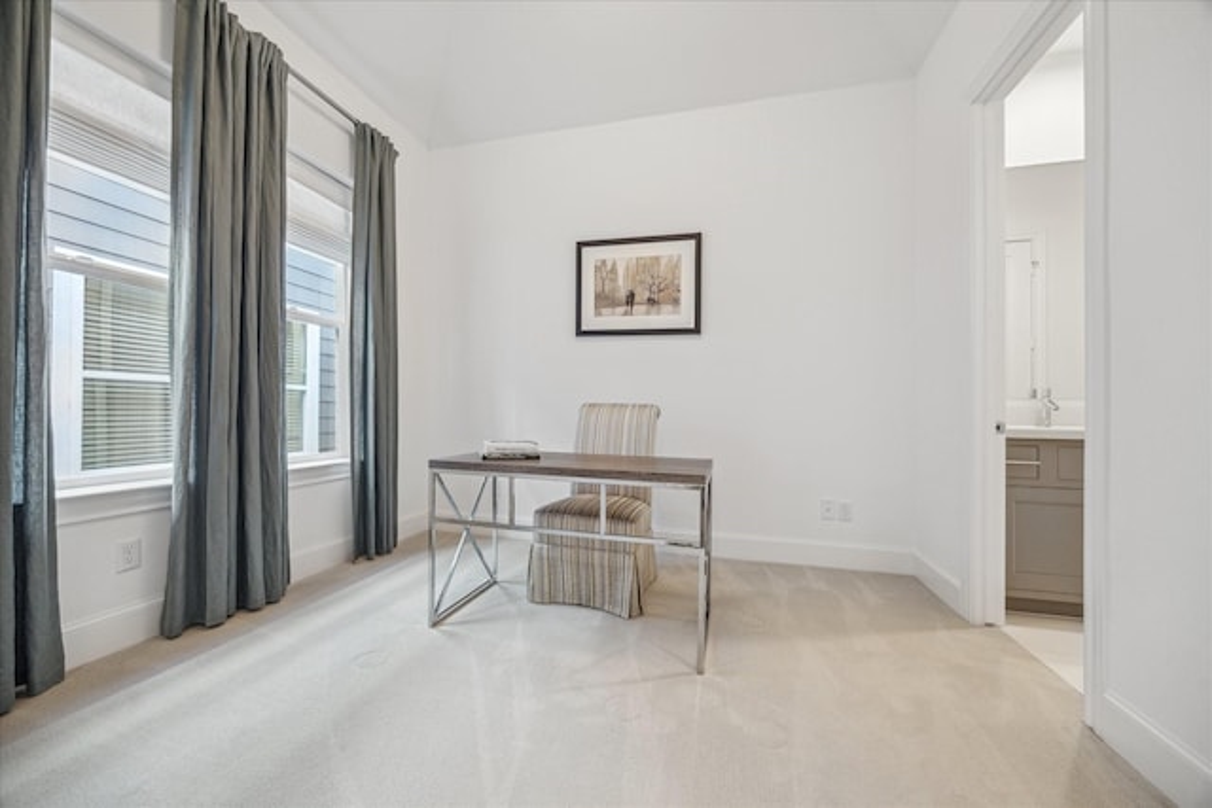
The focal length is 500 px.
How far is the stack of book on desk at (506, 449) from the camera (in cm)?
217.0
